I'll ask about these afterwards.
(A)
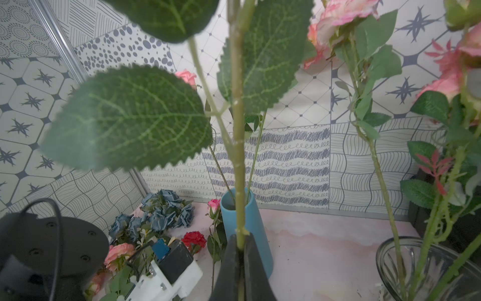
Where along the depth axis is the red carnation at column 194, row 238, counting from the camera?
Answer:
484 millimetres
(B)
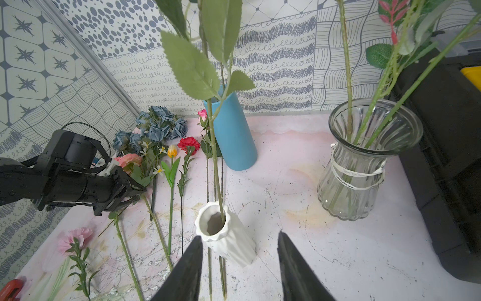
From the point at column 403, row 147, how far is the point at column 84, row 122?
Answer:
916 millimetres
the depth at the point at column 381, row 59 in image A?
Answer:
187 millimetres
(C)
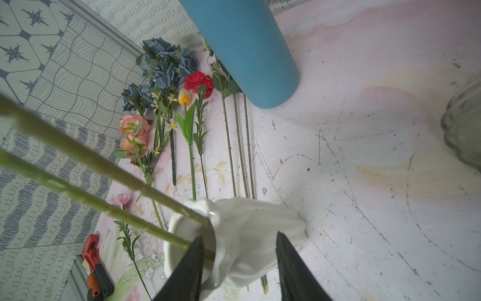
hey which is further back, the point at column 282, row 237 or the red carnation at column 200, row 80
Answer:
the red carnation at column 200, row 80
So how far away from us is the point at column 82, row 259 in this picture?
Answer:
553 millimetres
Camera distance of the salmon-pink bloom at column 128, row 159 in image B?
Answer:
561 millimetres
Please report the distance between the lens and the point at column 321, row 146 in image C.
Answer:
248 millimetres
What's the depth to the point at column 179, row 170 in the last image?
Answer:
409 millimetres
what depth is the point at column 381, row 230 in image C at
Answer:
187 millimetres
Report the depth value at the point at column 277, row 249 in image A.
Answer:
457 millimetres
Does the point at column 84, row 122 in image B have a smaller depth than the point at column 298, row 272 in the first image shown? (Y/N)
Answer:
N
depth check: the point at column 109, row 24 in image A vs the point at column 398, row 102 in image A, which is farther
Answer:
the point at column 109, row 24 in image A
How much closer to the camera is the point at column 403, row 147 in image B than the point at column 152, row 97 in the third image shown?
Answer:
337 millimetres
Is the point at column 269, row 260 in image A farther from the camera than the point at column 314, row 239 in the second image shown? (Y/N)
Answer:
Y
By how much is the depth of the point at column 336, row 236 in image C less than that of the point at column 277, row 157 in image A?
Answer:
315 millimetres
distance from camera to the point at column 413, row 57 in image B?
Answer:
198 millimetres
